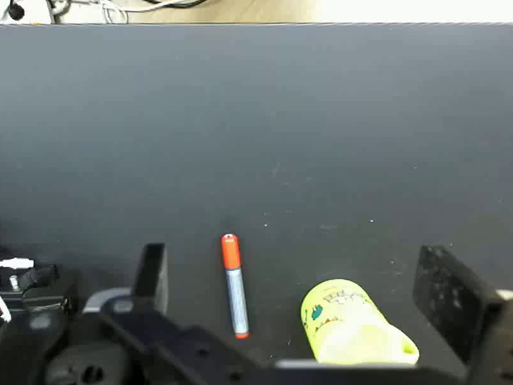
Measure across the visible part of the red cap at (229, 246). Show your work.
Real span ~ 4.1 cm
Opposite edges: (228, 233), (232, 269)
Apparent span = sqrt((232 - 228)**2 + (269 - 233)**2) = 36 px
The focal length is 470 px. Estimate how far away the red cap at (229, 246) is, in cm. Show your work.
Depth = focal length * real span / apparent span = 470 * 4.1 / 36 = 53.5 cm
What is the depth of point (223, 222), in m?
0.528
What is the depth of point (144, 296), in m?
0.123
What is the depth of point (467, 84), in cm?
48.6
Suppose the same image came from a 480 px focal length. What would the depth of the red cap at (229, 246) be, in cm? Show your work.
Depth = focal length * real span / apparent span = 480 * 4.1 / 36 = 54.7 cm
